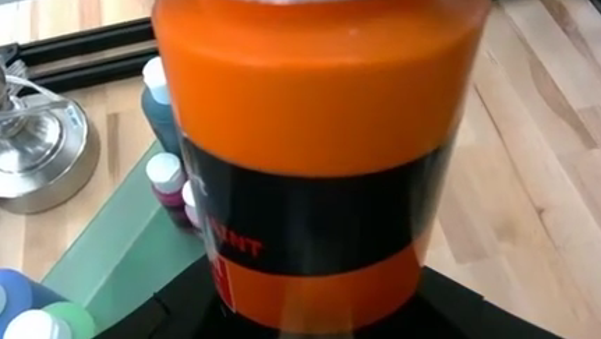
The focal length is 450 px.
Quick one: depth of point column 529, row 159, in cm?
46.1cm
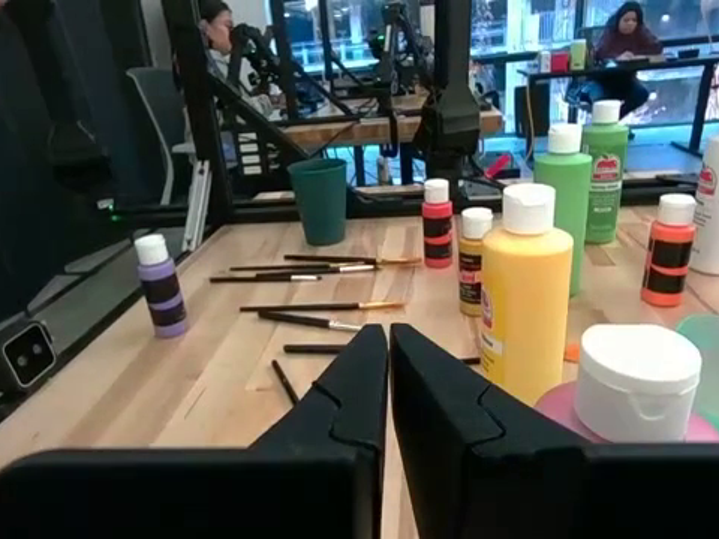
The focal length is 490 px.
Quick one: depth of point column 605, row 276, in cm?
51.9cm
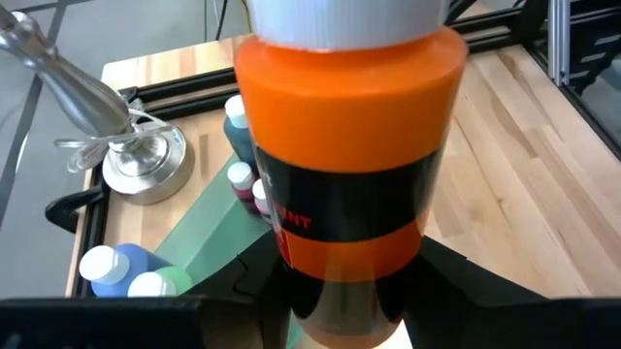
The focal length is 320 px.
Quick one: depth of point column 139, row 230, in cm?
44.0cm
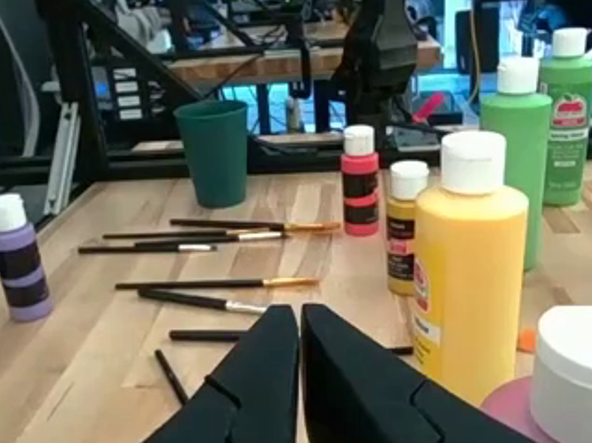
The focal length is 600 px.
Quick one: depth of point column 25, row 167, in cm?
81.7cm
